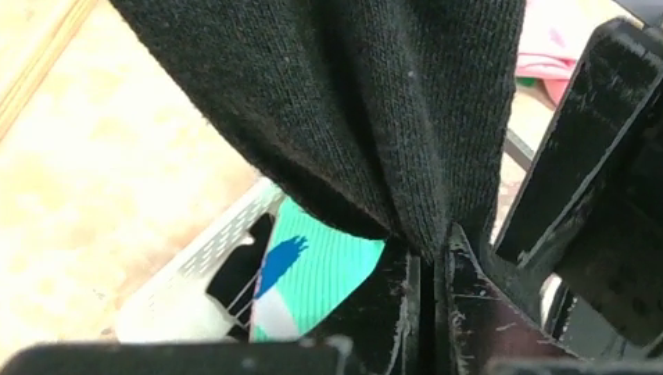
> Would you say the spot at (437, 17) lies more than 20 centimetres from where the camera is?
No.
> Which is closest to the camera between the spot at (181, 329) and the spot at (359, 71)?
The spot at (359, 71).
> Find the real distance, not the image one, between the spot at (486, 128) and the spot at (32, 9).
48.3 centimetres.
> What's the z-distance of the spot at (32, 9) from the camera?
49.8 centimetres.
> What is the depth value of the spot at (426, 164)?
10.9 centimetres.
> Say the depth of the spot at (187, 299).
43.8 centimetres.
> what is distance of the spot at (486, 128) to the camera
10.9 centimetres.
